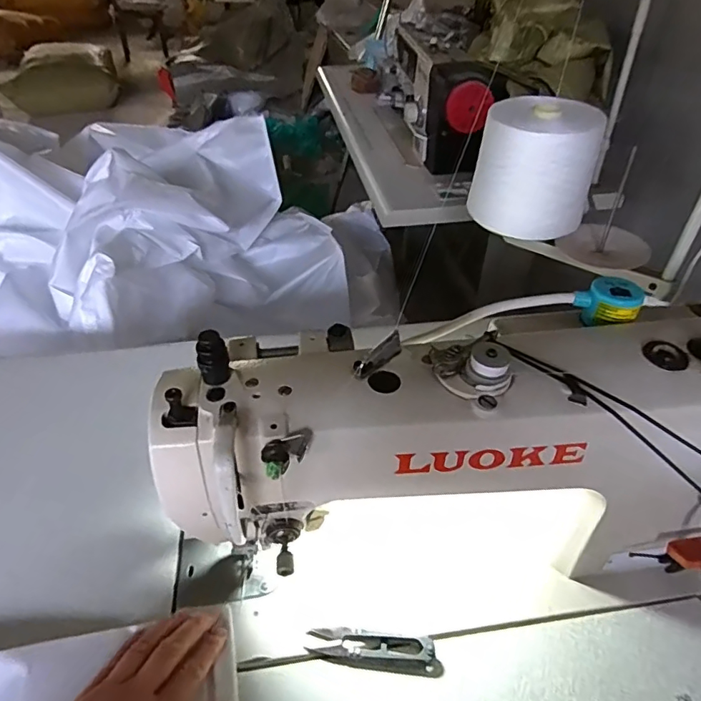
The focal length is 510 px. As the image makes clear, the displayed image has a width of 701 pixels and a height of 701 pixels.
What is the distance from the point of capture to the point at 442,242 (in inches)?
86.50

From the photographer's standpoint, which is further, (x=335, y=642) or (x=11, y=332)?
(x=11, y=332)

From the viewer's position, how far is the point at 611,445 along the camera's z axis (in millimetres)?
343

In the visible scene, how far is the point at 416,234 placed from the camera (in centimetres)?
218.0

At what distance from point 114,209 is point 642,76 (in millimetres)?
1106

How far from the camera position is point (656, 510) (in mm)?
408

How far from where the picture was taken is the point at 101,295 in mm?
818

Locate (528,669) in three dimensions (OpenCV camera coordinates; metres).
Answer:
(0.142, 0.254, 0.404)

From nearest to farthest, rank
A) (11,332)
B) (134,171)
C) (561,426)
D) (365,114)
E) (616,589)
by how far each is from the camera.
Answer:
1. (561,426)
2. (616,589)
3. (11,332)
4. (134,171)
5. (365,114)

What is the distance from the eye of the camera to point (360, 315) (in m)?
1.146

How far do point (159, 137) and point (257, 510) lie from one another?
1.478m

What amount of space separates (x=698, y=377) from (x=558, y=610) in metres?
0.235

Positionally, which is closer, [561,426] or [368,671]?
[561,426]

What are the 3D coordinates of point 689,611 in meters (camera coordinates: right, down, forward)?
(0.295, 0.227, 0.441)

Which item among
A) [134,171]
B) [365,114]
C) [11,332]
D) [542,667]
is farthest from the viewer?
[365,114]

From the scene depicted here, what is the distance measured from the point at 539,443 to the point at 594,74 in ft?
3.317

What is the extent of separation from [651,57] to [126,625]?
1322 mm

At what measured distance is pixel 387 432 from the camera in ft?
1.018

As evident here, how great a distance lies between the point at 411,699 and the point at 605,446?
0.244 meters

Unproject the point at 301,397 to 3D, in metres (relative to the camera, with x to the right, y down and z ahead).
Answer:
(-0.031, 0.030, 0.322)

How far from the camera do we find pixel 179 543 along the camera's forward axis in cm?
47.7

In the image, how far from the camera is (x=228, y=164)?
1.404 meters

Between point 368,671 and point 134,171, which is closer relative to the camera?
point 368,671
